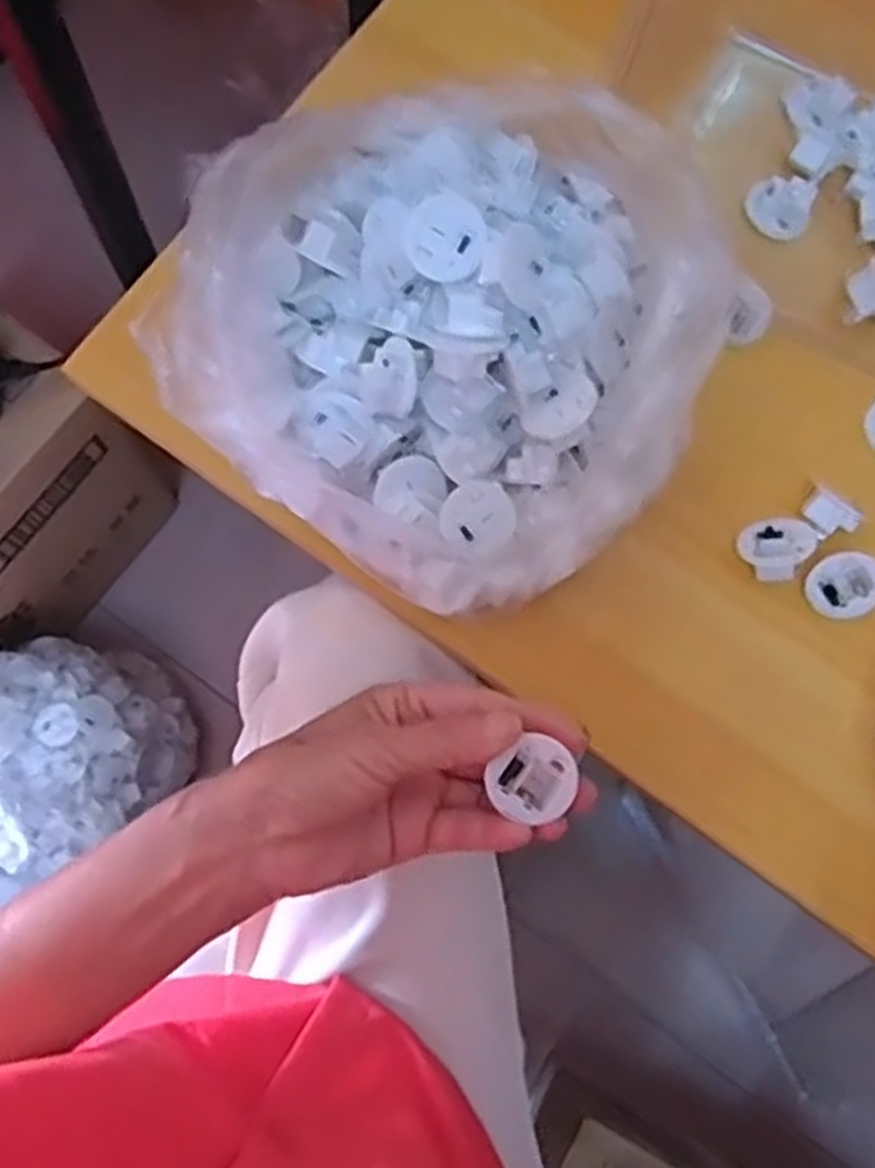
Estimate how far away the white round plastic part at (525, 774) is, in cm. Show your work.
Endpoints: (482, 778), (580, 778)
Real size ≈ 3.6 cm
Apparent size = 580 - 482 = 98 px
Focal length ≈ 950 px
Distance from the camera = focal length × real size / apparent size = 950 × 3.6 / 98 = 34.9 cm
